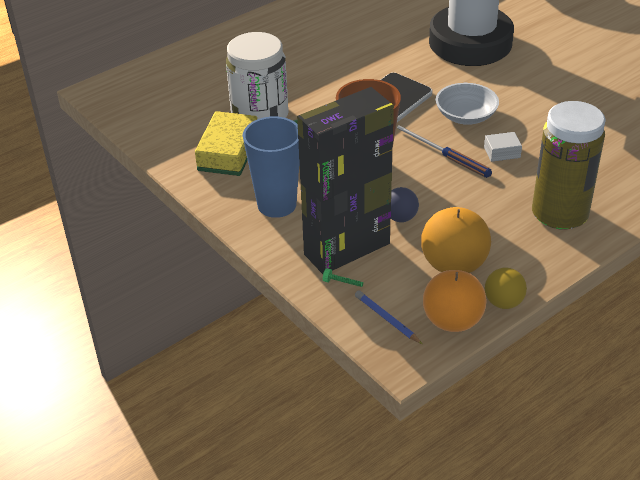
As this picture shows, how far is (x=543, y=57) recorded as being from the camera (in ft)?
4.68

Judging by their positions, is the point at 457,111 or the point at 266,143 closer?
the point at 266,143

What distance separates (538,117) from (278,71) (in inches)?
13.32

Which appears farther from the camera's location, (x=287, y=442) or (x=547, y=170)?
(x=287, y=442)

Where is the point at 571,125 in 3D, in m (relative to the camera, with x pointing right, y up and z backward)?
(0.262, 0.119, -1.080)

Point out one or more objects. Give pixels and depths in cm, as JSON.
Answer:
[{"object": "sponge", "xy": [223, 144], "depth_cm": 124.7}, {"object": "pencil", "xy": [386, 316], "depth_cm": 106.4}]

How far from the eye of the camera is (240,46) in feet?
4.17

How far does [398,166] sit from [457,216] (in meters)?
0.19

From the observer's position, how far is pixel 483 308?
103.1cm

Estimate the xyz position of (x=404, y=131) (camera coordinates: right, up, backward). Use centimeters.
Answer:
(10.6, 13.6, -129.8)

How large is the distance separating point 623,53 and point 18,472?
1166mm

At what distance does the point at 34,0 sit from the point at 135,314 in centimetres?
63.8

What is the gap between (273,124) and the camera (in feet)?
3.83

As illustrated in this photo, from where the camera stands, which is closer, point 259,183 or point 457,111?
point 259,183

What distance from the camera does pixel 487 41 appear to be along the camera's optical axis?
1395mm

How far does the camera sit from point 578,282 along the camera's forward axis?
1.10 meters

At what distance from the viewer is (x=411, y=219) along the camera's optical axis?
1184mm

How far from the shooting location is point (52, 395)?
1.85 metres
